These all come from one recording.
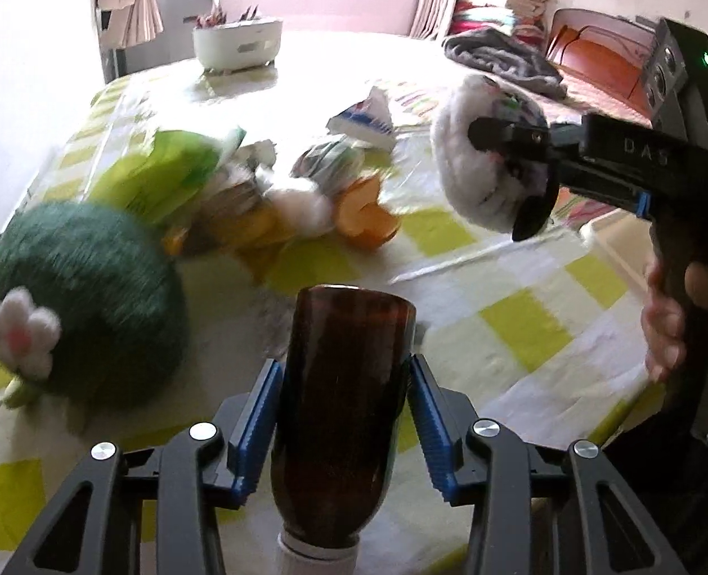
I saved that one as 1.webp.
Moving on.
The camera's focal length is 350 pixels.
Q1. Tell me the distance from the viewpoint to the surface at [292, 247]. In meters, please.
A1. 0.245 meters

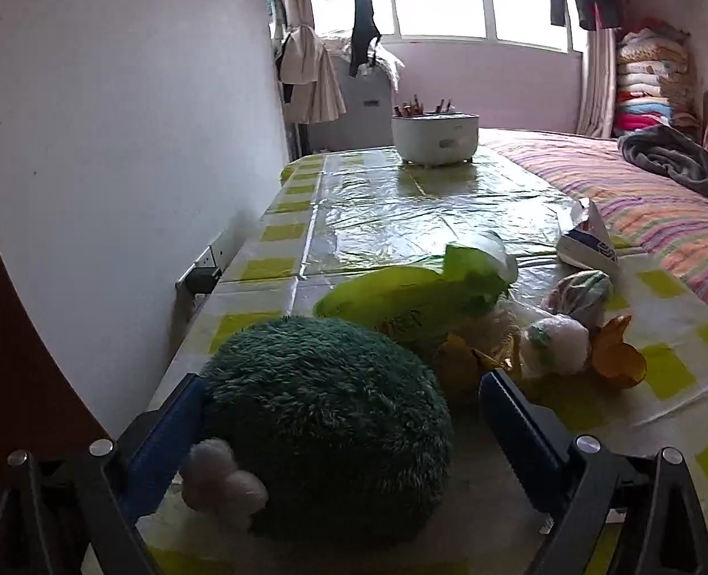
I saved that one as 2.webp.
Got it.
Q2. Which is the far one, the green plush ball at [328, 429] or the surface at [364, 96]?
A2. The surface at [364, 96]

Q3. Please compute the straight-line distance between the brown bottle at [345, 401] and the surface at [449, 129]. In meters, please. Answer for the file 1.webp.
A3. 0.138 meters

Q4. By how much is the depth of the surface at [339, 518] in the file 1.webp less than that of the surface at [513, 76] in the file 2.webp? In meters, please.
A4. 2.077 meters

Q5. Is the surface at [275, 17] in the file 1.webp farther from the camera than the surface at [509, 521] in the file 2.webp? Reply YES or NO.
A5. YES

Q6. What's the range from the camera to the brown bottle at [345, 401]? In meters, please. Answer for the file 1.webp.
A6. 0.093 meters

